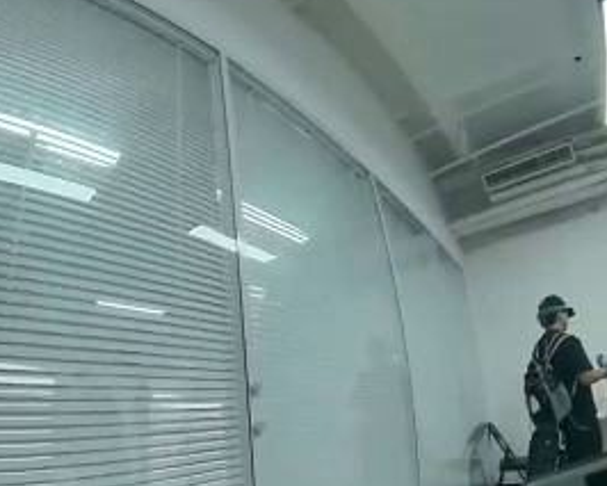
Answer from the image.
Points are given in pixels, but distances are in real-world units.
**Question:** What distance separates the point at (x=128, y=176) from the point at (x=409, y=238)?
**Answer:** About 196.0 cm.

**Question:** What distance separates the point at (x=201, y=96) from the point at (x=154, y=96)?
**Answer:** About 20.4 cm.

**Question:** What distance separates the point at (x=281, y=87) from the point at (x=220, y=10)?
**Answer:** About 44.1 cm.

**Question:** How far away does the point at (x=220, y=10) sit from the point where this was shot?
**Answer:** About 144.2 cm.

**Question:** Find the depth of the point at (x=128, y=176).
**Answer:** About 74.4 cm.

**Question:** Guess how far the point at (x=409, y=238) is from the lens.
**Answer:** About 236.5 cm.

